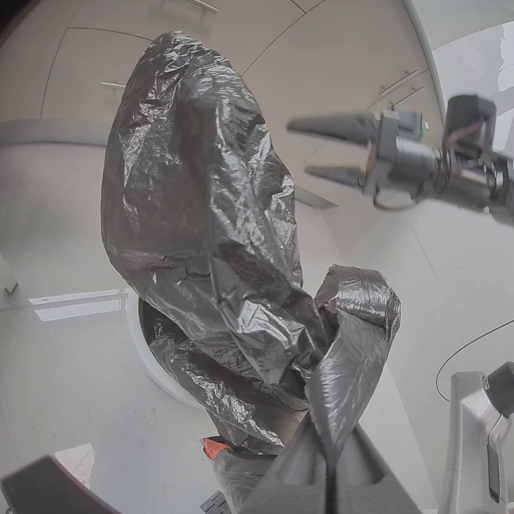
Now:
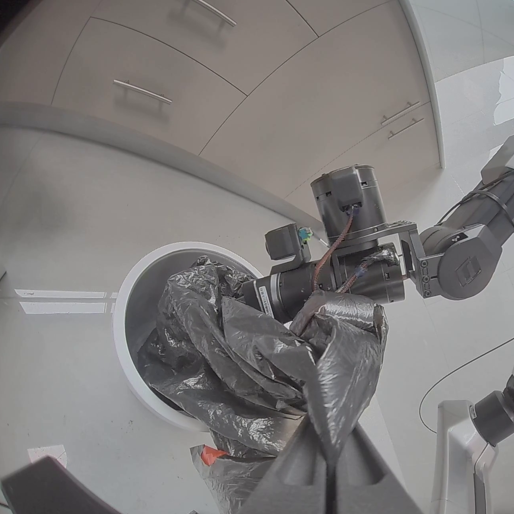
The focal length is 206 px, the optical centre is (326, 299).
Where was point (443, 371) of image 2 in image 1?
[457, 344]
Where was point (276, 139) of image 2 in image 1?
[272, 119]
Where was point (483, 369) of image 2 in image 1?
[496, 341]
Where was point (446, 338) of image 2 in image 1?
[459, 310]
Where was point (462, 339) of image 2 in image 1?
[475, 311]
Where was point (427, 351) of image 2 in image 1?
[440, 324]
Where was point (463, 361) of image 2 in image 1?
[477, 333]
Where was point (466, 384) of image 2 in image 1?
[480, 356]
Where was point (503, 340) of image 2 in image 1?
out of view
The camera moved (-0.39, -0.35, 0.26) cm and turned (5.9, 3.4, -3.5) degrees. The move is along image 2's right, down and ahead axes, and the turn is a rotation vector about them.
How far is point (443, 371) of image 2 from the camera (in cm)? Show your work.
Same point in image 1: (457, 344)
Lens distortion: too large to triangulate
Depth ≈ 83.4 cm
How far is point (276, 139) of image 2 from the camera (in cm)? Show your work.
Same point in image 1: (272, 119)
Lens distortion: too large to triangulate
Depth ≈ 51.4 cm
